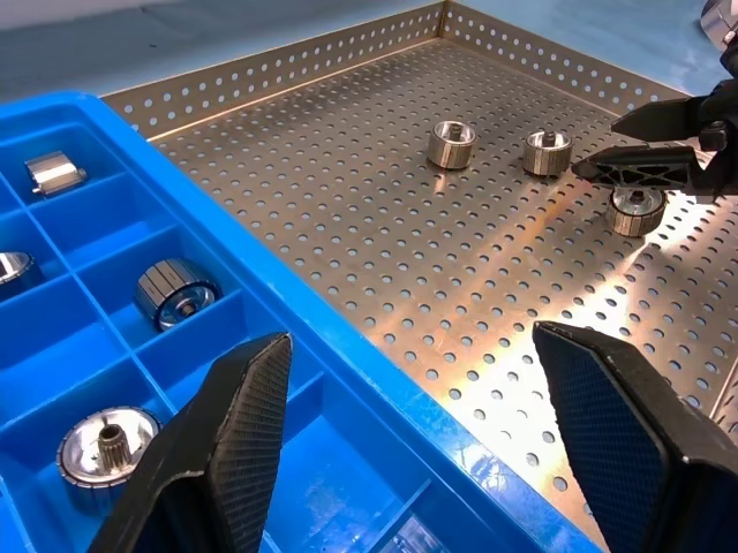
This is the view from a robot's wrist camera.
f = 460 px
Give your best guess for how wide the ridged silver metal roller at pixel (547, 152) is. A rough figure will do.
38mm
